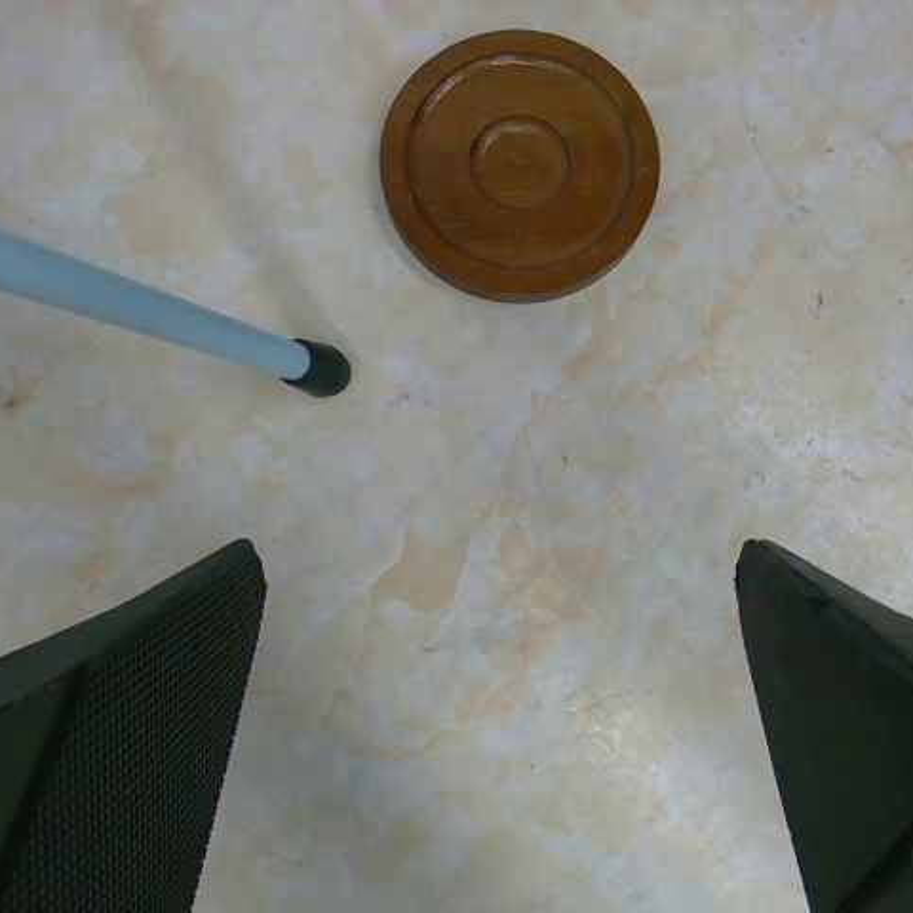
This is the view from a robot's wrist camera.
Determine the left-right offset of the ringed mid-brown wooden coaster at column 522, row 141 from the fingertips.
Right: 0.009 m.
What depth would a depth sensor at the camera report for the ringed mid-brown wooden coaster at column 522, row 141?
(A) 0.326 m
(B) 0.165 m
(A) 0.326 m
